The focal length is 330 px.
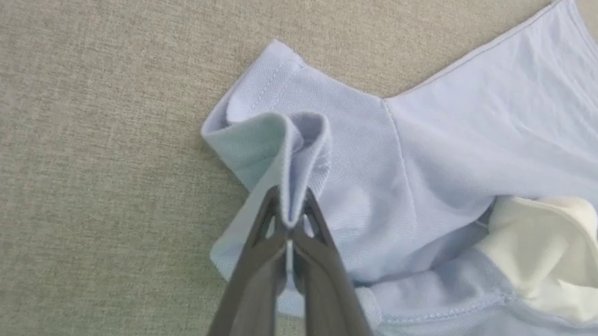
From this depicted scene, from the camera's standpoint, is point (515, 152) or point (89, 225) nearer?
point (89, 225)

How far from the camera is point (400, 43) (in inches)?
8.33

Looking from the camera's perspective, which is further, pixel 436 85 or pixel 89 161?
pixel 436 85

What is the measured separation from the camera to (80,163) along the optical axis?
0.406ft

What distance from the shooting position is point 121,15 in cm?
14.4

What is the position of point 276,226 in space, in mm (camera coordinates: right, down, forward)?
(-6, 15, 86)

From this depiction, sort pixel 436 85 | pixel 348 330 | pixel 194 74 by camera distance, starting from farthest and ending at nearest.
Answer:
pixel 436 85, pixel 194 74, pixel 348 330

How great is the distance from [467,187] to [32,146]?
201 mm

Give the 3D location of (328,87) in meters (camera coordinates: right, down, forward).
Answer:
(0.015, -0.042, 0.173)

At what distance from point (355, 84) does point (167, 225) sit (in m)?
0.124

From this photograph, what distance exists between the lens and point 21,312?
10.7 centimetres

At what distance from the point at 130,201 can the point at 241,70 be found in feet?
0.263

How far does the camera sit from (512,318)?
0.176m

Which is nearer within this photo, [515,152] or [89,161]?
[89,161]

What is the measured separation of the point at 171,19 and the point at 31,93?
0.226 feet

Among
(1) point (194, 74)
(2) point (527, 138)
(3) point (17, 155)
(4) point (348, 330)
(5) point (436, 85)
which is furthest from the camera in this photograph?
(2) point (527, 138)

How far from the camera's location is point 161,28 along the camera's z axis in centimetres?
15.0

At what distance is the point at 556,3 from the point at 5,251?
0.455 meters

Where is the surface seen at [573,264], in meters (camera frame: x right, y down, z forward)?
(0.137, 0.048, 0.169)

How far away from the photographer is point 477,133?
0.217 m

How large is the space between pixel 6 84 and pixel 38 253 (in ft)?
0.220

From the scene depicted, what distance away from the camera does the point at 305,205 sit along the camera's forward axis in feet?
0.304

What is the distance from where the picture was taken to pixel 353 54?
0.193m
